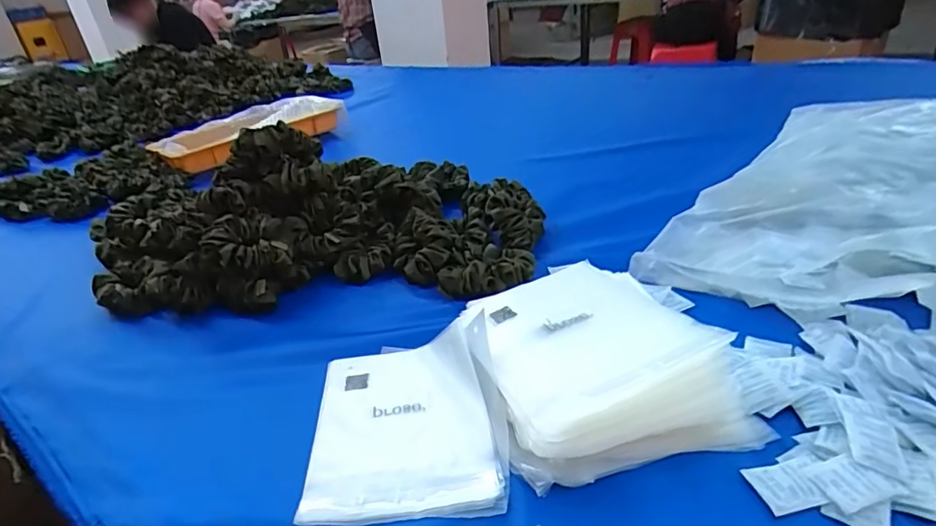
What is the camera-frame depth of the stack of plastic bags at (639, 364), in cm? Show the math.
Edge pixels: (507, 411), (735, 333)
True span across the view ~ 19.6 cm
Span in the image = sqrt((735 - 507)**2 + (411 - 333)**2) = 241 px
Focal length ~ 530 px
Depth = focal length * true span / span in the image = 530 * 19.6 / 241 = 43.1 cm
